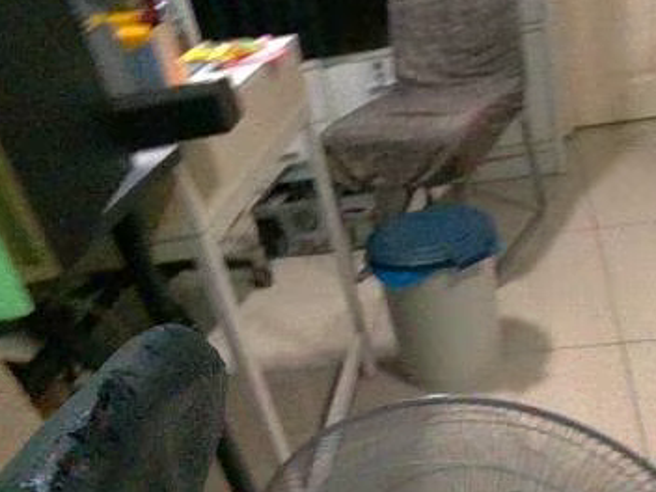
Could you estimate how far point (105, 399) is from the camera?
0.078m

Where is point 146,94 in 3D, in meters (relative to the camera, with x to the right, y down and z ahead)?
(-0.198, -0.166, 0.874)

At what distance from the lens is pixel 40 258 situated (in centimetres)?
54.7

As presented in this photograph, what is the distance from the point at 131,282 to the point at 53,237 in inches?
11.92

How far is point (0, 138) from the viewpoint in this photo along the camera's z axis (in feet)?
1.735

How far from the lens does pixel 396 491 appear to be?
26.56 inches

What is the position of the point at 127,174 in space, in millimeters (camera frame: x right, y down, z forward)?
(-199, -71, 795)

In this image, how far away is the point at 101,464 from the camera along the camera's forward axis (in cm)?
7.2

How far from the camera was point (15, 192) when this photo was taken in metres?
0.533

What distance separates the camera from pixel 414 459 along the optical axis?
2.229ft

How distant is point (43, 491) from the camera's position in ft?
0.217

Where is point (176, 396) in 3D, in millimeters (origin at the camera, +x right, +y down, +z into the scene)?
(-17, 17, 89)

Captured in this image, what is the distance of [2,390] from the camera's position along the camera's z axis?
52.4 cm
